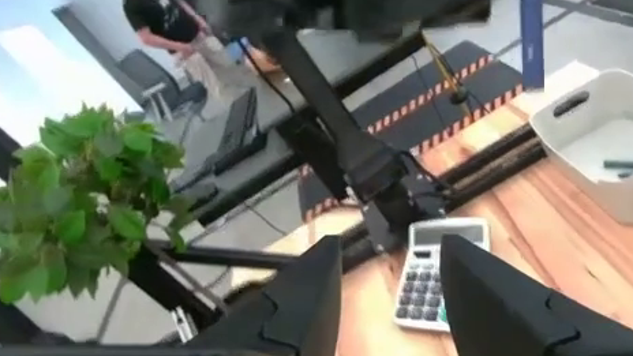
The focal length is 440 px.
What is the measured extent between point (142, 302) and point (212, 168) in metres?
2.208

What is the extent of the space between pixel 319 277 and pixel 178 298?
25.96 inches

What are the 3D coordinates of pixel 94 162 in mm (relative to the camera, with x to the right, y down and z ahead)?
(-224, -15, 470)

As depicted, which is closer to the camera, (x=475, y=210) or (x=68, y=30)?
(x=475, y=210)

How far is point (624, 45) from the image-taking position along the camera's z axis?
6.785 ft

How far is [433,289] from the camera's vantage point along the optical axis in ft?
1.826

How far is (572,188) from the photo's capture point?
0.567m

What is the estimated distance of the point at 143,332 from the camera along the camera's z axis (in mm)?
2705

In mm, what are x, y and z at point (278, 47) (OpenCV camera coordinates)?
(-48, -172, 586)

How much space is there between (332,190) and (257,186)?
201 mm

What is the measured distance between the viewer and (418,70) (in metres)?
3.018

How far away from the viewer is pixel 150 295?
2.200 ft

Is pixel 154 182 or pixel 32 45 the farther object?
pixel 32 45

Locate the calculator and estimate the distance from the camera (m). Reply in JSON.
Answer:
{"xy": [426, 285], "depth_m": 0.565}

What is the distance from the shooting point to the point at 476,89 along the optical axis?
2539mm

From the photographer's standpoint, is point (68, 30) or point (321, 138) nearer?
point (321, 138)

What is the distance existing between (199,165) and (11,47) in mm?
3761

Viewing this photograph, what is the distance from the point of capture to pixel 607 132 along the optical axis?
594 mm
